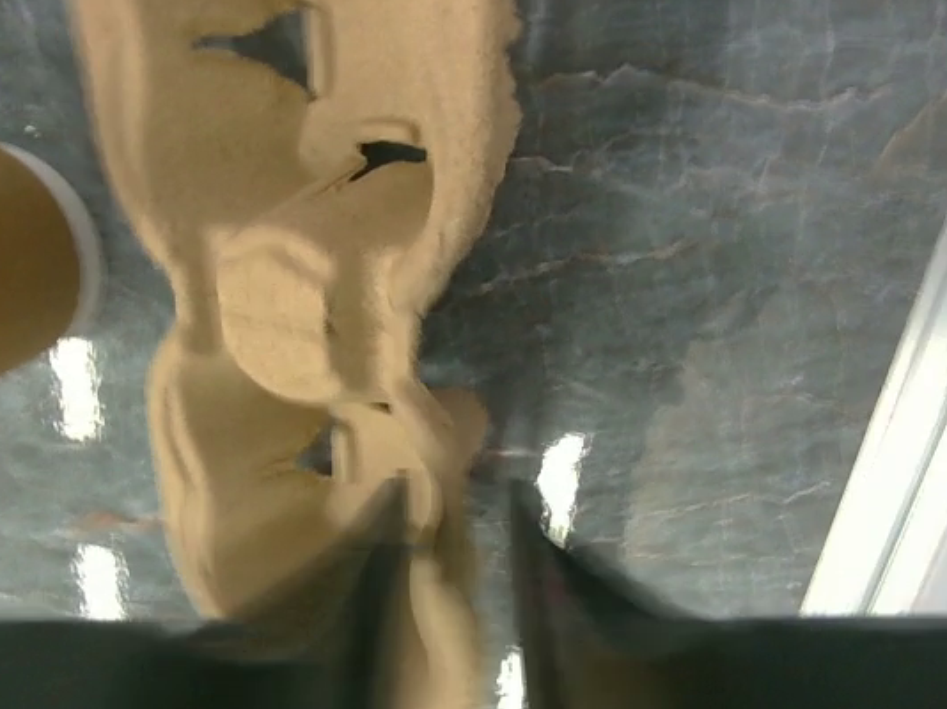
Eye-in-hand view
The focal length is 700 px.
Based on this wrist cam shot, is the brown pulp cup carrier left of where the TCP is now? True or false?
true

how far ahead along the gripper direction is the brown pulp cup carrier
The forward distance from the fingertips along the approach axis to the brown pulp cup carrier is 2.2 centimeters.

